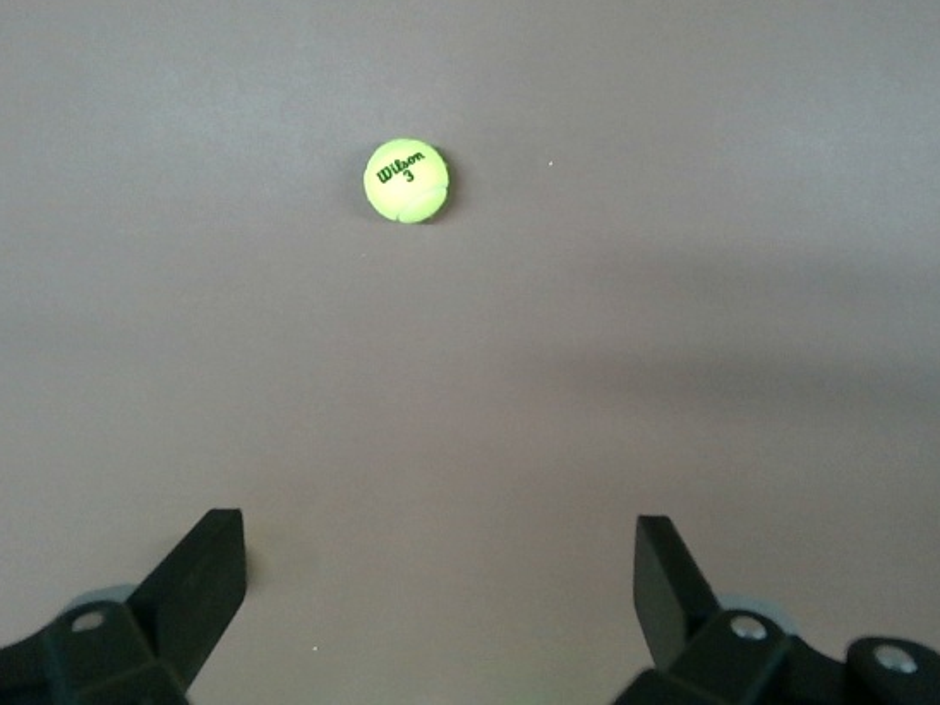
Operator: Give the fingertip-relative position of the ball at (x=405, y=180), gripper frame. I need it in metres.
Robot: 0.051 m left, then 0.125 m up, then 0.376 m forward
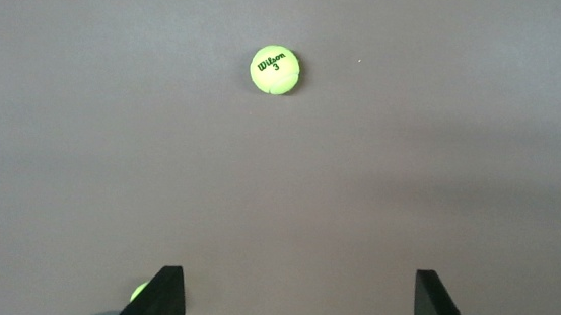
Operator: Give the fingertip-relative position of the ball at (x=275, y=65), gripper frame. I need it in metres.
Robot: 0.057 m left, then 0.135 m up, then 0.384 m forward
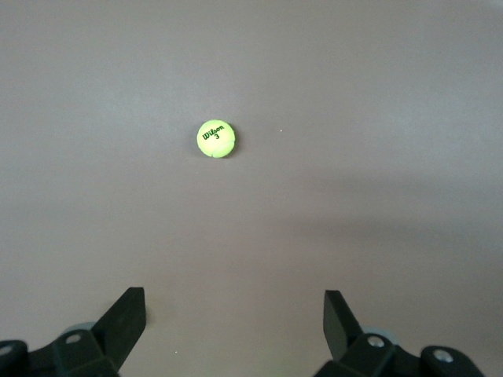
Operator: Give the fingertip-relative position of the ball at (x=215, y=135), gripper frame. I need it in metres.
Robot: 0.058 m left, then 0.128 m up, then 0.385 m forward
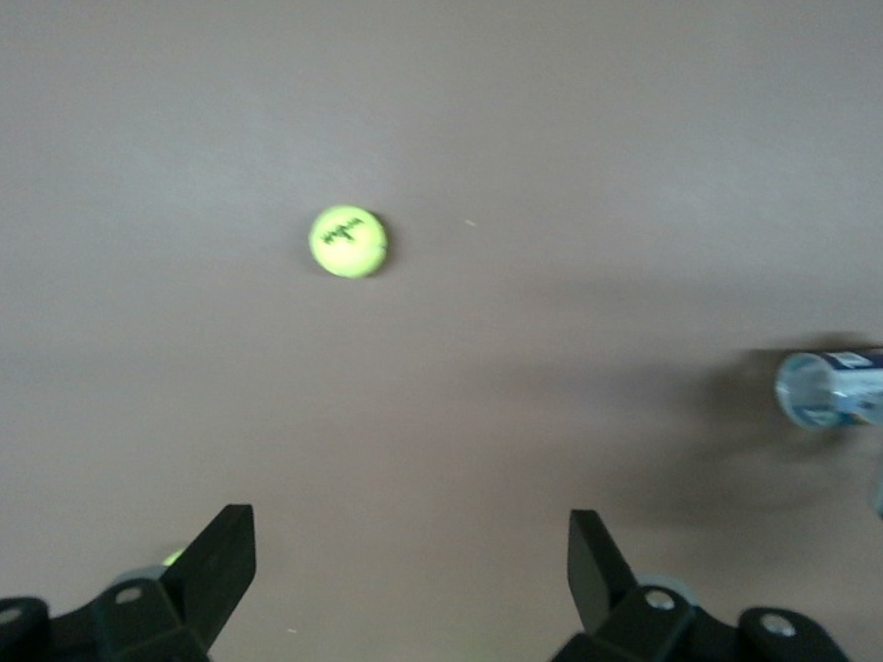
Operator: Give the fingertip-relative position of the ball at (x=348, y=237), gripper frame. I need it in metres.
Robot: 0.081 m left, then 0.125 m up, then 0.347 m forward
